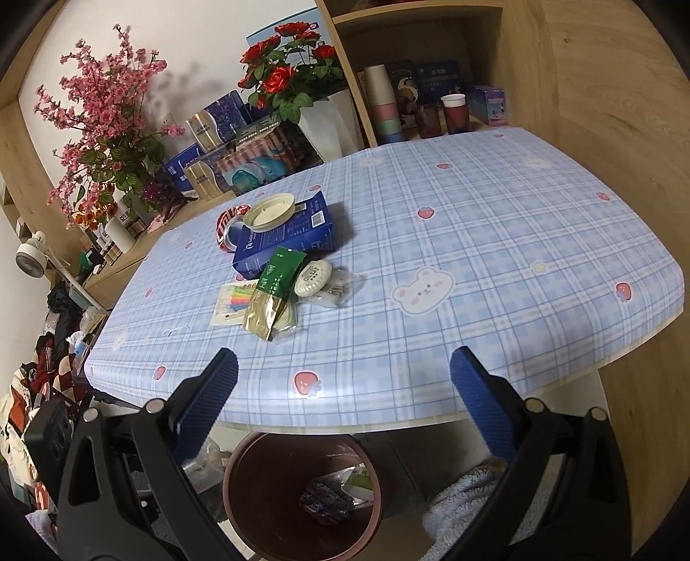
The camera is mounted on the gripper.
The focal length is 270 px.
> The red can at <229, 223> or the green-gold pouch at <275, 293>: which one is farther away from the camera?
red can
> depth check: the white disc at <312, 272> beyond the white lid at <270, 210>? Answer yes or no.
No
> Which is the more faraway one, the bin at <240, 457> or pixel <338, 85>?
pixel <338, 85>
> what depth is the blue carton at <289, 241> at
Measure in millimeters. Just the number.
345
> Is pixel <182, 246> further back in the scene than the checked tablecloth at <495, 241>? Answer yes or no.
Yes
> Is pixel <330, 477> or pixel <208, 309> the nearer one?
pixel <208, 309>
